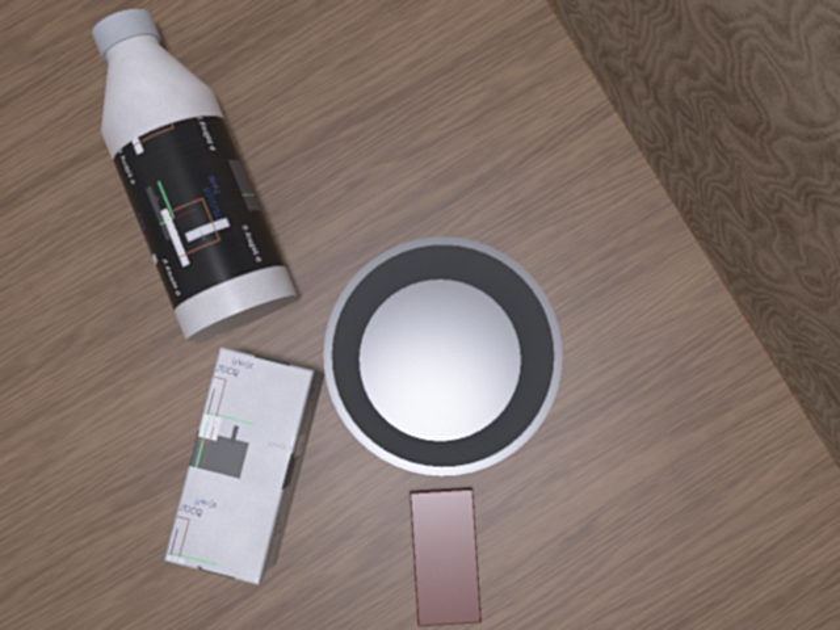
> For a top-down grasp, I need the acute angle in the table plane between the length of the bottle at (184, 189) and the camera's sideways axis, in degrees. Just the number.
67
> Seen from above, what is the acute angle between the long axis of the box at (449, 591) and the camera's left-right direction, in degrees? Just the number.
86
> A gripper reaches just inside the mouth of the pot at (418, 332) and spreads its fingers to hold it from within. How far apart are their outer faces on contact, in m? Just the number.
0.097
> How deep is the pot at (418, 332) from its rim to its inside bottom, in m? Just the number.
0.070
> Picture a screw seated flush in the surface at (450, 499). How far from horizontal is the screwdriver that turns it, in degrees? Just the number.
89
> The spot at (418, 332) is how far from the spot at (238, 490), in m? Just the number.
0.122
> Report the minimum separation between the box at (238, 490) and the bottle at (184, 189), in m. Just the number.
0.012
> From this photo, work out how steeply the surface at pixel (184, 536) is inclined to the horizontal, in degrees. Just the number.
0
